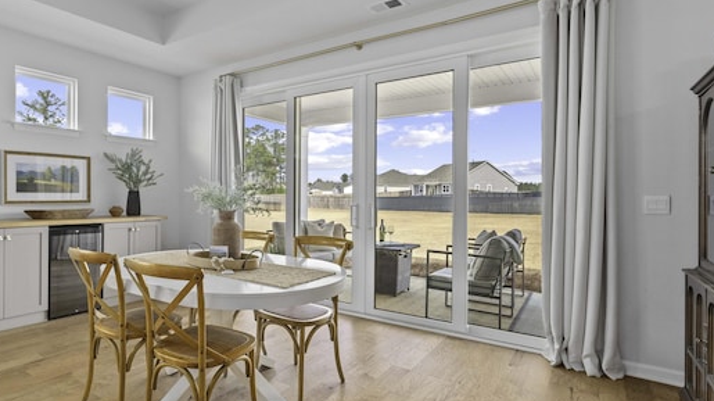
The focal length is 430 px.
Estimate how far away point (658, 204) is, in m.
2.648
